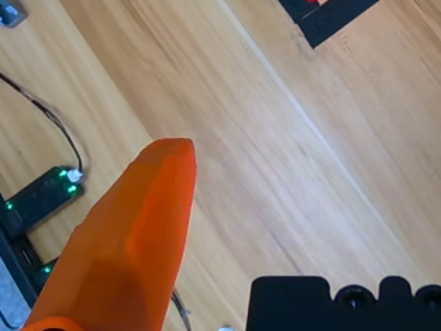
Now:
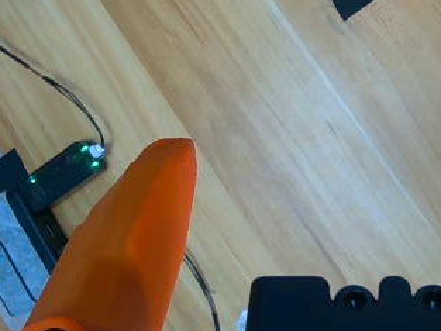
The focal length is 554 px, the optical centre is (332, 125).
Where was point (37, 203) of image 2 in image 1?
[13, 229]
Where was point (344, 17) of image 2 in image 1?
[313, 45]
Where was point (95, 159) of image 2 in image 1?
[72, 184]
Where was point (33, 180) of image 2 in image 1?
[9, 206]
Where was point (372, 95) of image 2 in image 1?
[340, 117]
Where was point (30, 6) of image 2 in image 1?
[10, 37]
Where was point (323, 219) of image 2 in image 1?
[295, 237]
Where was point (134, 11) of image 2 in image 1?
[113, 42]
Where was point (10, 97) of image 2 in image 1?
out of view
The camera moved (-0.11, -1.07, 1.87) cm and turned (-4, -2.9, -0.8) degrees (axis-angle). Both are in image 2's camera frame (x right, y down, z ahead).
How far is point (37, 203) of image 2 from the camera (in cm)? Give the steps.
Same point in image 1: (13, 229)
Lens distortion: small
With the camera's turn undone = (13, 229) rotated by (4, 2.9, 0.8) degrees = (51, 183)
Disparity in y = 183 − 203 = -20 px
Pixels from centre = 183 − 125 = 58 px
Depth = (focal length × move down − pixels from centre × move ahead) ÷ disparity = (554 × (-1.07) − 58 × 1.87) ÷ (-20) = (-592.78 − 108.46) ÷ (-20) = -701.24 ÷ (-20) = 35.1 cm
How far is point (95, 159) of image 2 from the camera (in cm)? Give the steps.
Same point in image 1: (72, 184)
Lens distortion: small
With the camera's turn undone = (72, 184) rotated by (4, 2.9, 0.8) degrees = (106, 141)
Disparity in y = 141 − 159 = -18 px
Pixels from centre = 141 − 125 = 16 px
Depth = (focal length × move down − pixels from centre × move ahead) ÷ disparity = (554 × (-1.07) − 16 × 1.87) ÷ (-18) = (-592.78 − 29.92) ÷ (-18) = -622.7 ÷ (-18) = 34.6 cm
